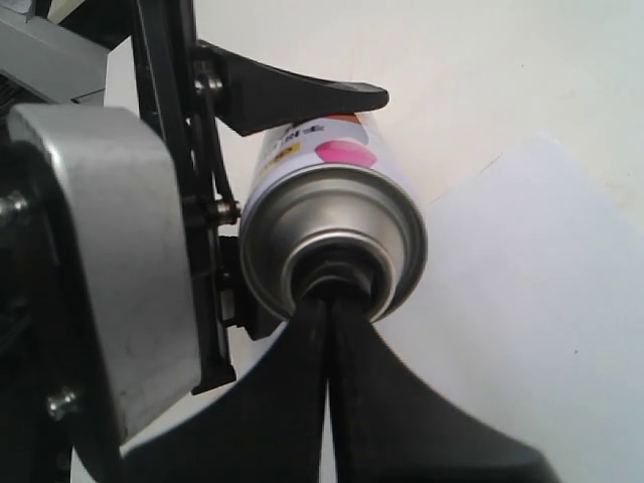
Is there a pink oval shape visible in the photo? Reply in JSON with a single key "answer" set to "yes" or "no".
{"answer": "yes"}

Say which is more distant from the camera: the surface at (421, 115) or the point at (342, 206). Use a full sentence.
Seen from the camera, of the surface at (421, 115) and the point at (342, 206) the further one is the surface at (421, 115).

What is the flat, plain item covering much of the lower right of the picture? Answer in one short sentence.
It looks like a white sheet of paper.

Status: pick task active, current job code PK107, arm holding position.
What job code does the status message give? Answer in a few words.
Job code PK107

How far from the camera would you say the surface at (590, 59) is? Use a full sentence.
The distance from the camera to the surface at (590, 59) is 298 millimeters.

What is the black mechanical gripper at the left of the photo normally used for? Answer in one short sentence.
It is used for grasping and holding objects.

